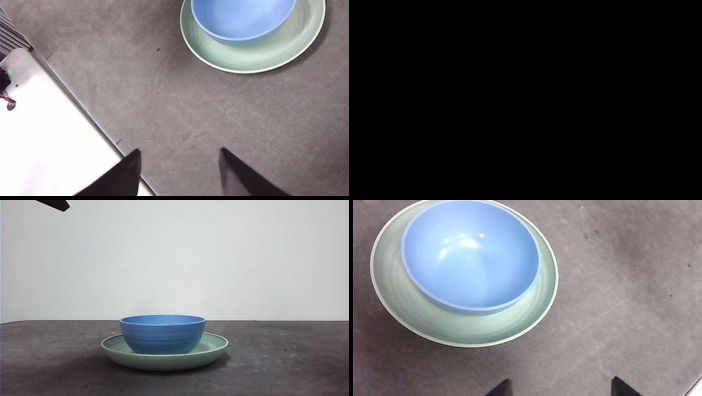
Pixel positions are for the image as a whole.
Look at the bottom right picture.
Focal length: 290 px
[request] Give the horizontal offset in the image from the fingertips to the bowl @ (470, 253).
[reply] It's 4.4 in left.
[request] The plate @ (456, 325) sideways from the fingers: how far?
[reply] Best guess: 4.5 in left.
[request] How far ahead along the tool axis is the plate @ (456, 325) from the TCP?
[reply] That'd be 7.1 in.
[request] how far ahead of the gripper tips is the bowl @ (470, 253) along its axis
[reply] Roughly 10.0 in ahead of the tips.
